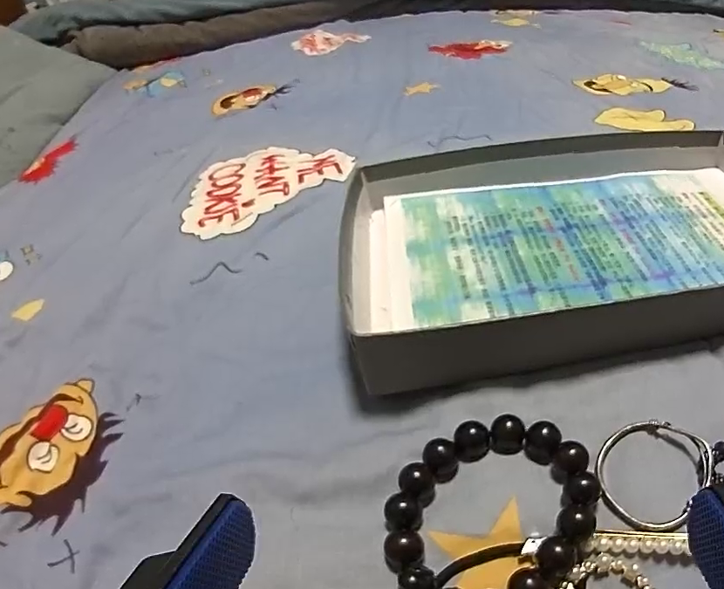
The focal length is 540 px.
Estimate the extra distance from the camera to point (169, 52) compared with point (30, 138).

Approx. 36.2cm.

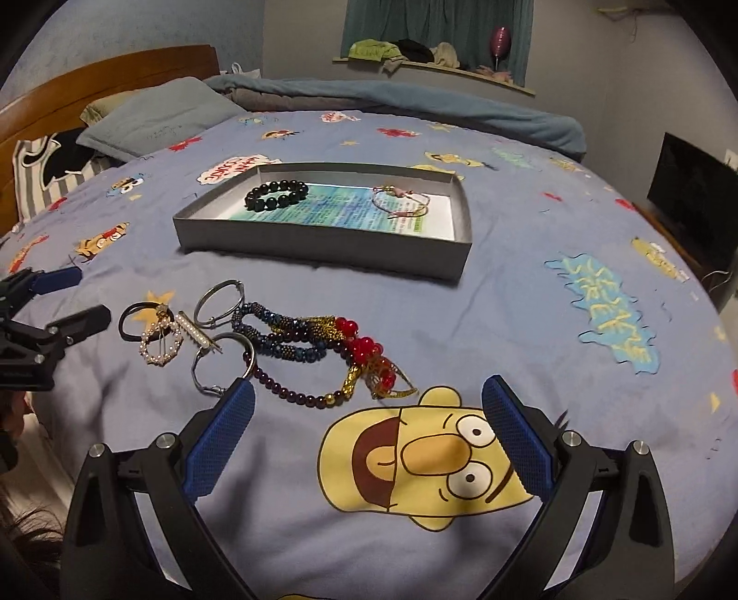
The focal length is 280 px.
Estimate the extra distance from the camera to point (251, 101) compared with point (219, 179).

Approx. 59.5cm.

